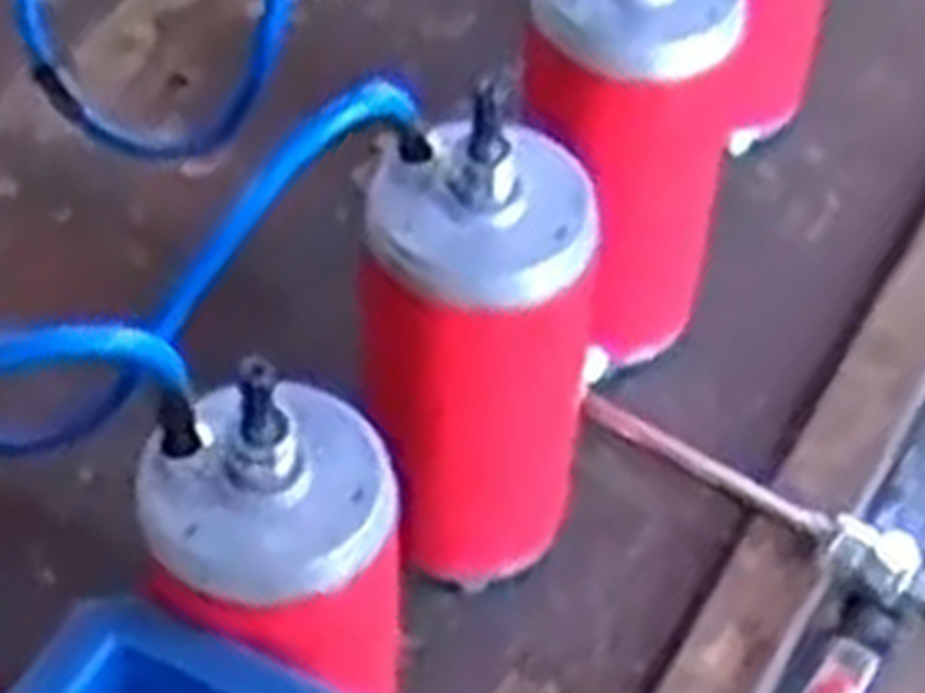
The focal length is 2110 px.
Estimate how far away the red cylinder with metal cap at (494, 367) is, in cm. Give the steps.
Opposite edges: (488, 84), (461, 588)
Physical size ≈ 17.6 cm
Size in pixels = sqrt((488 - 461)^2 + (588 - 84)^2) = 505 px
Distance from the camera = focal length * physical size / size in pixels = 2110 * 17.6 / 505 = 73.5 cm
